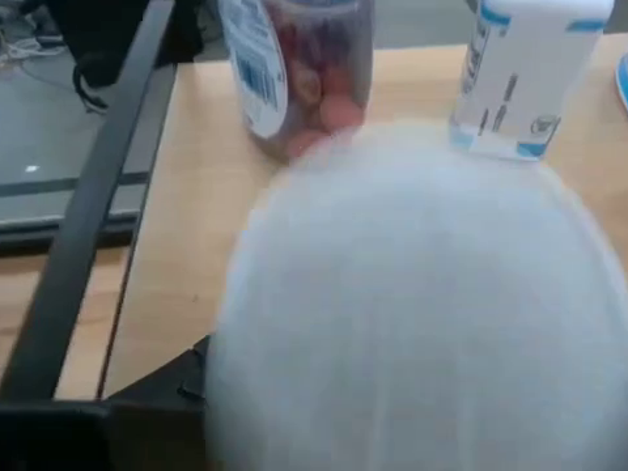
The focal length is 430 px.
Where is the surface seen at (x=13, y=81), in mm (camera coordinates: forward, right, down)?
(2110, -1470, -753)

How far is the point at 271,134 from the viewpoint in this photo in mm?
154

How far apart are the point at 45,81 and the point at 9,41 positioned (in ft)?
1.519

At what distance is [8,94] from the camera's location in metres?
2.039

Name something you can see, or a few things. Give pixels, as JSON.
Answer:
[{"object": "white cap", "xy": [421, 301]}]

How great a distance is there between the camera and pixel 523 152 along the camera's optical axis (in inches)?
6.16

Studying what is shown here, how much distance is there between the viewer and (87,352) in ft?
0.925

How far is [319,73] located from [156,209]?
76 mm

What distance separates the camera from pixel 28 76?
6.982 feet

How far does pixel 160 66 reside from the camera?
17.2cm

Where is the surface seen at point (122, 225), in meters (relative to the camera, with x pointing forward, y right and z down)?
(0.324, -0.144, -0.007)

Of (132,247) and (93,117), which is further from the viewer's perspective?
(93,117)

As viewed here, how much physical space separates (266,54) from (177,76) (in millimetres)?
106

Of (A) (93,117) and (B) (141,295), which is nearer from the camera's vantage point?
(B) (141,295)

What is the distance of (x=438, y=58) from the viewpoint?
0.705 feet

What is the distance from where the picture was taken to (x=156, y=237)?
147mm

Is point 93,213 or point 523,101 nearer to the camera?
point 93,213

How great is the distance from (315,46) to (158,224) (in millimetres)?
80
